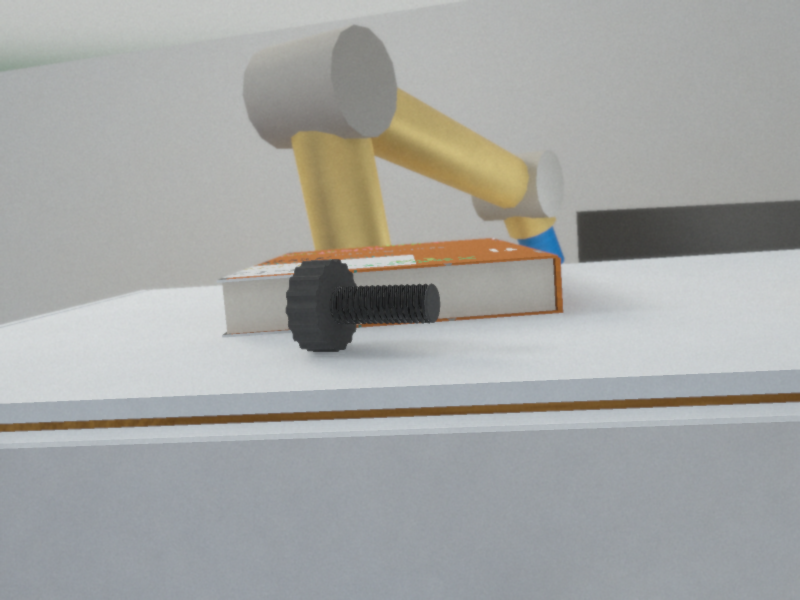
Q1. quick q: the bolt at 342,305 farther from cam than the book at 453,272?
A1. No

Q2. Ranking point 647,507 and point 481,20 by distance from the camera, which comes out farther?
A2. Point 481,20

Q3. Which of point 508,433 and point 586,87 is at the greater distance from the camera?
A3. Point 586,87

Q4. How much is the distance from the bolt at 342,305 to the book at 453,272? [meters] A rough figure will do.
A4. 0.07 m

